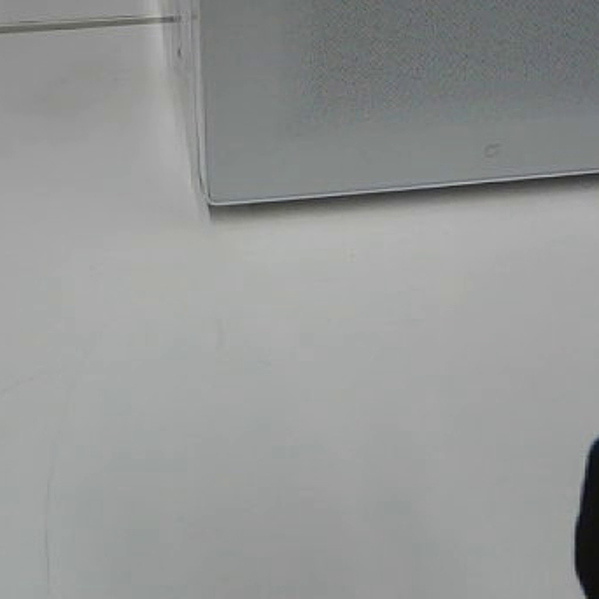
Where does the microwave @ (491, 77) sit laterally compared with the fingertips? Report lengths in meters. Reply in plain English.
0.148 meters right.
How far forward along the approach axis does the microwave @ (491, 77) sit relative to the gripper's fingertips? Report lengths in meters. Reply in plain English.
The microwave @ (491, 77): 0.407 meters.
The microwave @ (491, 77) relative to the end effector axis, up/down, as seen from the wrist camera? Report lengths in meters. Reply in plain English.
Target offset 0.035 meters up.
